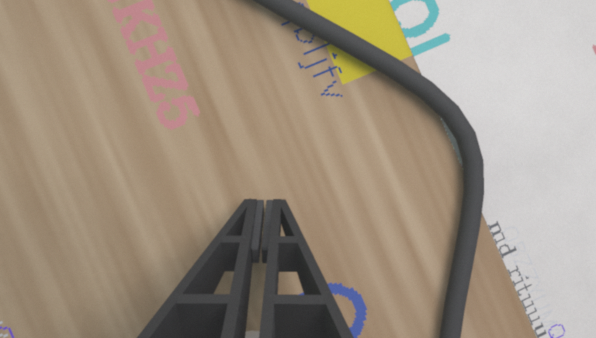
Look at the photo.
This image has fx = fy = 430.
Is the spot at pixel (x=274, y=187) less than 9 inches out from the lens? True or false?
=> True.
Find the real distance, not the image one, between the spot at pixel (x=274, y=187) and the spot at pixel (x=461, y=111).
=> My estimate is 2.7 inches.
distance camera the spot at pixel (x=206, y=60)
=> 5.8 inches from the camera.
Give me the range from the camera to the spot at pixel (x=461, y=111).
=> Around 5.6 inches.
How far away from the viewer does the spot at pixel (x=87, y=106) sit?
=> The depth is 5.7 inches.
